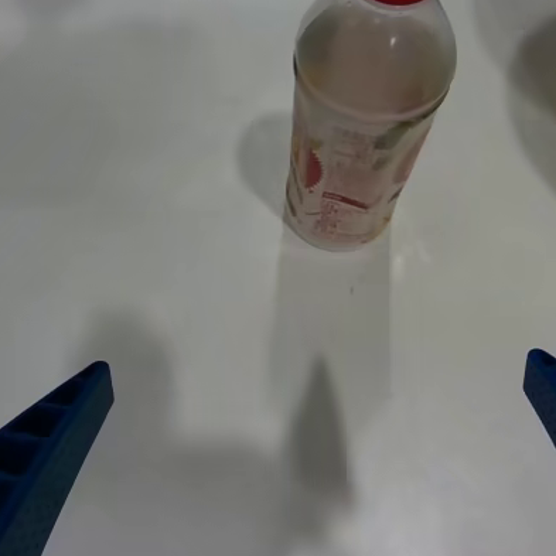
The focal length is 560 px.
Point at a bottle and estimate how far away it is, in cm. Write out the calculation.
Location: (371, 67)
Opposite edges: (295, 64), (453, 74)
Span in pixels = sqrt((453 - 295)^2 + (74 - 64)^2) = 158 px
Physical span ≈ 6.3 cm
Distance = focal length * physical span / span in pixels = 560 * 6.3 / 158 = 22.3 cm
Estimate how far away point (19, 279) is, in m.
0.317
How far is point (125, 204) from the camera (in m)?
0.347
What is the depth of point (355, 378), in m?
0.315
